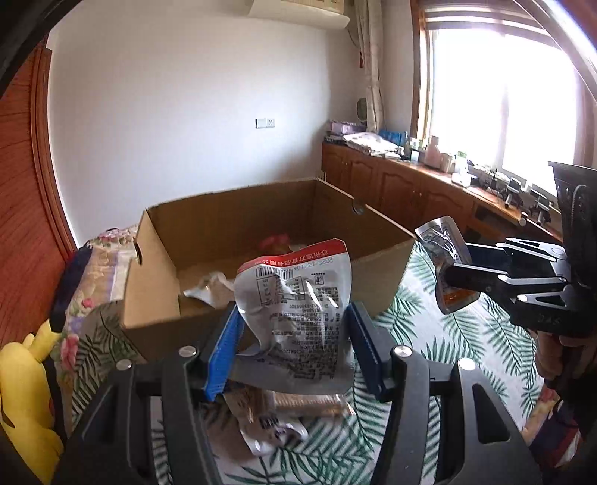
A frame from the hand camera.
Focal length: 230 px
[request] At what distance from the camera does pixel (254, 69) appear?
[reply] 1.44 m
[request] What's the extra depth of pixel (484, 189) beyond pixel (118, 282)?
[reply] 0.45 m
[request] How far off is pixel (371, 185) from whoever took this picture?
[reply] 1.67 m
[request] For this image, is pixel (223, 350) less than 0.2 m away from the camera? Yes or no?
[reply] Yes
